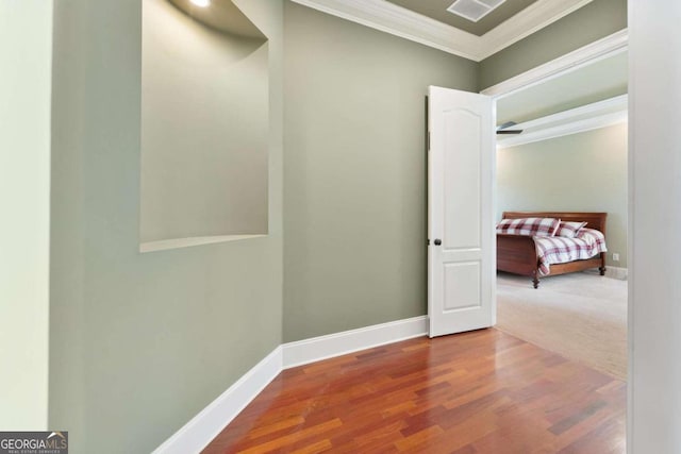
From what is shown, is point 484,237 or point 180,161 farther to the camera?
point 484,237

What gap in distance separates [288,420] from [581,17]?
3508mm

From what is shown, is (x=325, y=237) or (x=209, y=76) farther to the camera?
(x=325, y=237)

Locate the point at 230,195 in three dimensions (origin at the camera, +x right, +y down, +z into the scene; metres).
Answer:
(-0.74, -0.22, 1.83)

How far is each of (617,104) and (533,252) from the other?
111 inches

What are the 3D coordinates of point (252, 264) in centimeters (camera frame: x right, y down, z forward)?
(-56, 24, 173)

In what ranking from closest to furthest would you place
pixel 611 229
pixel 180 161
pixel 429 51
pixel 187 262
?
1. pixel 187 262
2. pixel 180 161
3. pixel 429 51
4. pixel 611 229

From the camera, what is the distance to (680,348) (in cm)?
77

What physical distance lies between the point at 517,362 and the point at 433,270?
36.5 inches

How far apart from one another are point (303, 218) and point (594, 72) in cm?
432

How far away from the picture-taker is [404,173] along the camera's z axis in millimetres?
2525

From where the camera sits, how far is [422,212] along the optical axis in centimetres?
260

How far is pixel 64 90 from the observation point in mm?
819

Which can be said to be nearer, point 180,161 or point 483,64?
point 180,161

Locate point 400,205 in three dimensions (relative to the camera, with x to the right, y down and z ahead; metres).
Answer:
(0.56, -0.20, 2.51)

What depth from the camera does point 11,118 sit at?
2.59 feet

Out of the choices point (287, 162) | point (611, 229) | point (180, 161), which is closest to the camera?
point (180, 161)

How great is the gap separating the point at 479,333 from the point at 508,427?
4.26 feet

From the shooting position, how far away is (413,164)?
8.40 ft

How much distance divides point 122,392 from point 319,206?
1.55m

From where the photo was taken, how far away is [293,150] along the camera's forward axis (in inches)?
81.9

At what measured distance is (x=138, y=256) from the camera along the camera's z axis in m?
1.05

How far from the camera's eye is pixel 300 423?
149 cm
